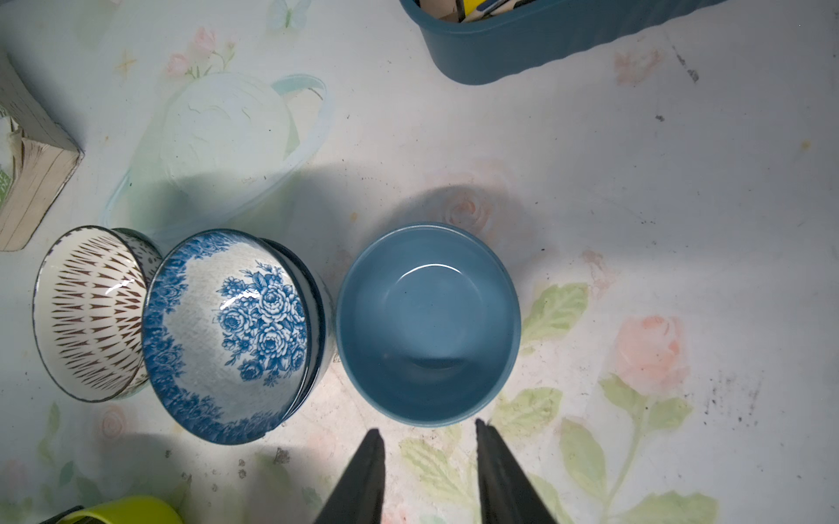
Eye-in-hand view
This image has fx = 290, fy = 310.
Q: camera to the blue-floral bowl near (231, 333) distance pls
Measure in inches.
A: About 8.5 in.
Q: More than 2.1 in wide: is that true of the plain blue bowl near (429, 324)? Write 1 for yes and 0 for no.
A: 1
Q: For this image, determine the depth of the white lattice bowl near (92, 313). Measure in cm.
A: About 23.5 cm.
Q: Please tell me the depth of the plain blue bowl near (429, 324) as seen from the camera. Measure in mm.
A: About 215 mm.
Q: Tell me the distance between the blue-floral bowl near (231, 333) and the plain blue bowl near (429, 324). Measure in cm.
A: About 14.5 cm.
